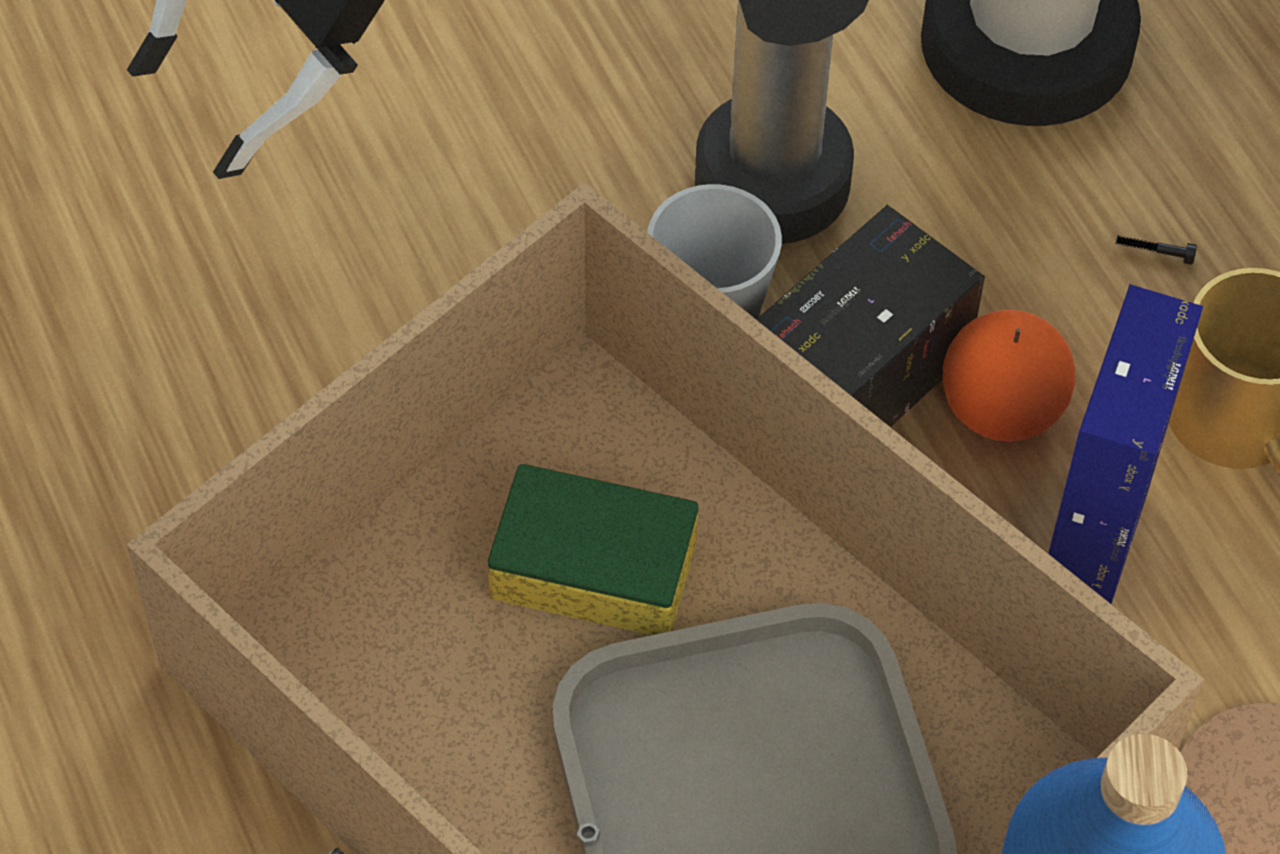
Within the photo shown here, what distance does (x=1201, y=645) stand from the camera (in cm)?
147.7

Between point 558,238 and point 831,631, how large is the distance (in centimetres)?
24.1

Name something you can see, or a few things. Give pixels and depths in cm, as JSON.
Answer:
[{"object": "box", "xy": [1122, 436], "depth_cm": 134.3}, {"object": "nut", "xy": [585, 829], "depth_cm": 139.4}]

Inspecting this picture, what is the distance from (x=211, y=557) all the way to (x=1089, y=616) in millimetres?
420

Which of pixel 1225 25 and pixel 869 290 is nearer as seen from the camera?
pixel 869 290

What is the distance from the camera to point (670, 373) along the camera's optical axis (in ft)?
5.004

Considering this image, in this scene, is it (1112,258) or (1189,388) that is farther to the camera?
(1112,258)

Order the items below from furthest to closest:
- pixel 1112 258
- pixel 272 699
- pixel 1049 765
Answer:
pixel 1112 258
pixel 1049 765
pixel 272 699

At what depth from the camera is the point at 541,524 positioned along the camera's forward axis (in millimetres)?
1464

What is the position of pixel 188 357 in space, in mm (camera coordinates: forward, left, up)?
(1566, 241, 37)

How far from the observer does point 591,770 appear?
1430 mm

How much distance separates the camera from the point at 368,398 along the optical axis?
1433 mm

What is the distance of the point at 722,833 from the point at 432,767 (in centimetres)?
14.6

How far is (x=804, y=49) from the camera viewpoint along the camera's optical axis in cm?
149.8

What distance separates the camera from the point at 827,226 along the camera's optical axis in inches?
63.41

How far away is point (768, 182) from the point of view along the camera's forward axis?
5.214ft

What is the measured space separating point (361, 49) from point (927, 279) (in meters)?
0.380

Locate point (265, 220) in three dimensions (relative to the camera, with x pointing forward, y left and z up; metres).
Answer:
(1.615, 0.206, 0.114)
